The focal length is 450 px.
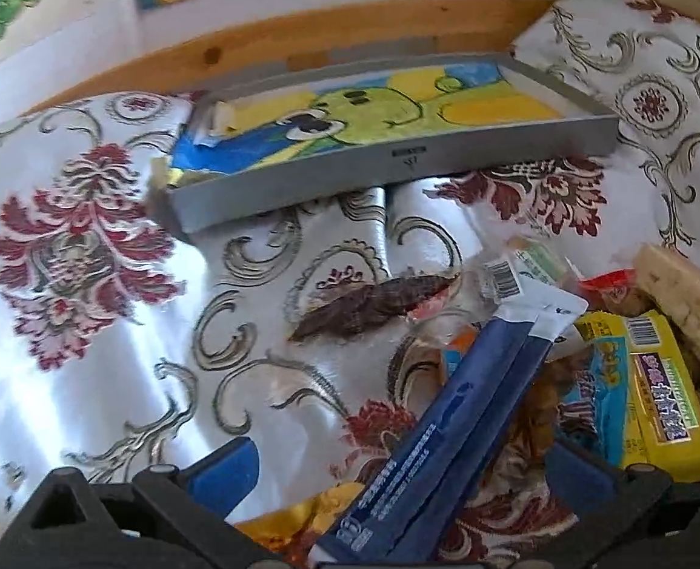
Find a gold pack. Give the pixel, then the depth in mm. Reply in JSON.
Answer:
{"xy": [290, 524], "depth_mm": 170}

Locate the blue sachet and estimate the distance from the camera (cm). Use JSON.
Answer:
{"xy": [454, 433], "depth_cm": 17.4}

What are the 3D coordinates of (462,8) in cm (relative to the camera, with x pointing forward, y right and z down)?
(48.9, 13.1, -36.2)

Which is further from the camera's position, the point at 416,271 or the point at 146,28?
the point at 146,28

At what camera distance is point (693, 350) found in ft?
0.61

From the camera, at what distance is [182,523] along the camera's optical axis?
6.9cm

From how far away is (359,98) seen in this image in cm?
46.9

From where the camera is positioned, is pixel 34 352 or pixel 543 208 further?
pixel 543 208

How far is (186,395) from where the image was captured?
23.3cm

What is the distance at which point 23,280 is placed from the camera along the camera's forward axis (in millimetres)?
239

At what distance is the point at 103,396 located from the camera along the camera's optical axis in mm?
212

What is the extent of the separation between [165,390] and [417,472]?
143 millimetres

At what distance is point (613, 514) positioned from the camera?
63mm

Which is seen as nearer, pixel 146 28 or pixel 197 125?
pixel 197 125

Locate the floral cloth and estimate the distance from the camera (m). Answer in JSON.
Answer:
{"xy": [96, 336], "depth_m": 0.237}

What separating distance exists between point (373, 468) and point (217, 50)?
0.47 metres

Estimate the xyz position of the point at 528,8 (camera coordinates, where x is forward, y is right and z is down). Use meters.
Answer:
(0.501, 0.230, -0.392)

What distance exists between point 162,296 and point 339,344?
13.1cm

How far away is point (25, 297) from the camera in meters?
0.23

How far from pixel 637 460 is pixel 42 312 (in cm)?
33.0

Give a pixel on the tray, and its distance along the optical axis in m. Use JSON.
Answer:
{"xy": [399, 166], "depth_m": 0.305}
